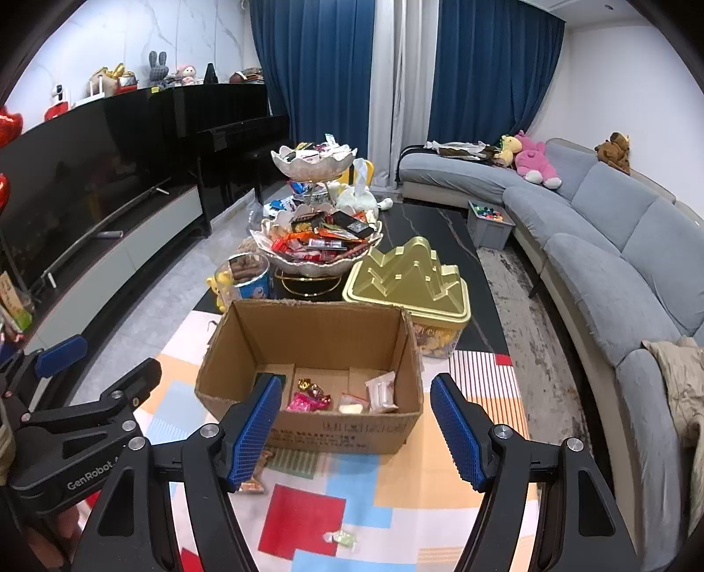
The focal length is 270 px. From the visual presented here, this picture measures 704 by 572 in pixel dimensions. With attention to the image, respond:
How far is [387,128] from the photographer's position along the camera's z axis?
2.105 m

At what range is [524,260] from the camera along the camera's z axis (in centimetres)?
151.6

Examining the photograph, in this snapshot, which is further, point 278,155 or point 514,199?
point 514,199

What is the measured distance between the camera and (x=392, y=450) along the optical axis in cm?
31.7

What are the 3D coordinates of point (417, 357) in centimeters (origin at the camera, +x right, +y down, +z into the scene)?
(6.5, 5.9, 28.0)

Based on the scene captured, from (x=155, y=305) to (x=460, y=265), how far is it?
1402 mm

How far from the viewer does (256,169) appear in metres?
1.767

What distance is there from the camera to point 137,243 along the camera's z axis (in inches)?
40.41

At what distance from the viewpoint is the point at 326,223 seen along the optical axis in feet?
1.931

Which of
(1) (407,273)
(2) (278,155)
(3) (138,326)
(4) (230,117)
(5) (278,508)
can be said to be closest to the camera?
(5) (278,508)

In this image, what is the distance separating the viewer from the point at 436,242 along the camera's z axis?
0.793 m

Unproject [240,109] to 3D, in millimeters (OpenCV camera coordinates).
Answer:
(-1014, -1701, 1783)

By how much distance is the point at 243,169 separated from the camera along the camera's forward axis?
5.938ft

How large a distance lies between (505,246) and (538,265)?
54.3 cm

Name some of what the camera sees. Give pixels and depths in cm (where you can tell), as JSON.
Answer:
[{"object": "open cardboard box", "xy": [317, 326], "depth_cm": 36.6}, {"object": "grey sofa", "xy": [616, 247]}, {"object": "two-tier snack stand", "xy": [317, 238], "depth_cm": 53.0}, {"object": "gold-lidded tub", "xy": [409, 282], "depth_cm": 40.0}, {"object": "green candy", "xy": [340, 538]}]

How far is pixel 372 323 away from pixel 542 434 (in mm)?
818

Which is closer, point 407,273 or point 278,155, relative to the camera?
point 407,273

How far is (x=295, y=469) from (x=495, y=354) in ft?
1.343
